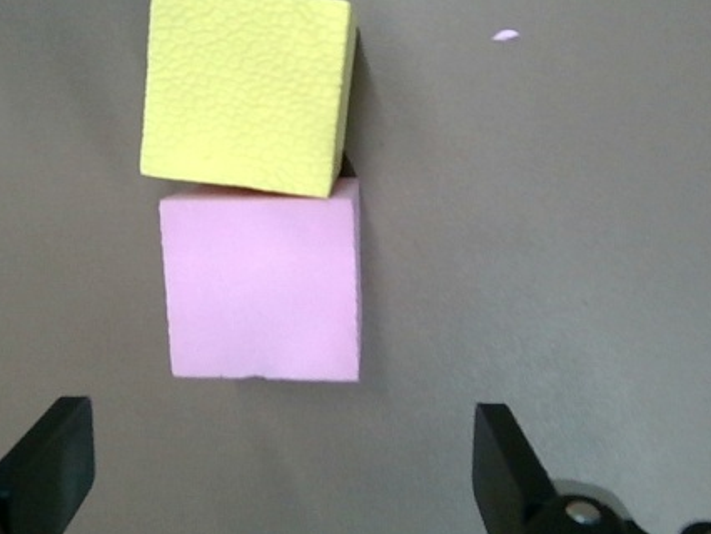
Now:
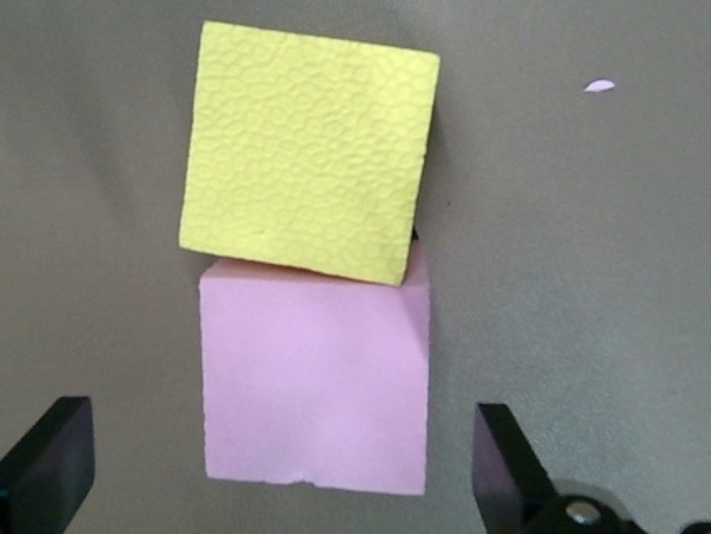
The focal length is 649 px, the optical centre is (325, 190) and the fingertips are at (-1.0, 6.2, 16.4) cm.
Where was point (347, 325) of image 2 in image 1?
[286, 235]
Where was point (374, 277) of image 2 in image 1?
[305, 191]
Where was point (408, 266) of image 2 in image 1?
[334, 182]
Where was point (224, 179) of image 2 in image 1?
[176, 114]
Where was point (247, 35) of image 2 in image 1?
out of view
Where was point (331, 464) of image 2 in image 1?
[278, 358]
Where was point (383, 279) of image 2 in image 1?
[312, 193]
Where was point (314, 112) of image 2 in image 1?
[248, 53]
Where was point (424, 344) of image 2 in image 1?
[351, 248]
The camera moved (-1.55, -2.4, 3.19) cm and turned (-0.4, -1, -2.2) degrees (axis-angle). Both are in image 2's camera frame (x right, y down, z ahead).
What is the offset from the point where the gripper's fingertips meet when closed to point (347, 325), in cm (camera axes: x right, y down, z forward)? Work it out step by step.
Same point in image 1: (286, 235)
Lens distortion: small
Corrected for the turn = (286, 235) rotated by (0.4, 1, 2.2) degrees = (296, 229)
Disparity in y = 229 − 325 = -96 px
Pixels from centre = 229 − 190 = 39 px
Depth = (focal length × move down − pixels from centre × move ahead) ÷ disparity = (649 × (-2.4) − 39 × 3.19) ÷ (-96) = (-1557.6 − 124.41) ÷ (-96) = -1682.01 ÷ (-96) = 17.5 cm
Right of the camera = (x − centre x) × depth ÷ focal length = (347 − 325) × 17.5 ÷ 649 = 0.6 cm
Down from the camera = (y − centre y) × depth ÷ focal length = (325 − 190) × 17.5 ÷ 649 = 3.6 cm
From the fingertips = (right, down, depth) − fingertips = (0.6, 3.6, 17.5) − (-1.0, 6.2, 16.4) = (1.6, -2.6, 1.1) cm
Would closing now pinch that exact spot? no
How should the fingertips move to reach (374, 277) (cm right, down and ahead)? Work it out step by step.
Same point in image 1: (305, 191)
Lens distortion: small
Corrected for the turn = (305, 191) rotated by (0.4, 1, 2.2) degrees = (316, 186)
Disparity in y = 186 − 277 = -91 px
Pixels from centre = 186 − 190 = -4 px
Depth = (focal length × move down − pixels from centre × move ahead) ÷ disparity = (649 × (-2.4) − (-4) × 3.19) ÷ (-91) = (-1557.6 − (-12.76)) ÷ (-91) = -1544.84 ÷ (-91) = 17.0 cm
Right of the camera = (x − centre x) × depth ÷ focal length = (374 − 325) × 17.0 ÷ 649 = 1.3 cm
Down from the camera = (y − centre y) × depth ÷ focal length = (277 − 190) × 17.0 ÷ 649 = 2.3 cm
From the fingertips = (right, down, depth) − fingertips = (1.3, 2.3, 17.0) − (-1.0, 6.2, 16.4) = (2.3, -3.9, 0.6) cm
Would closing now pinch that exact spot? no
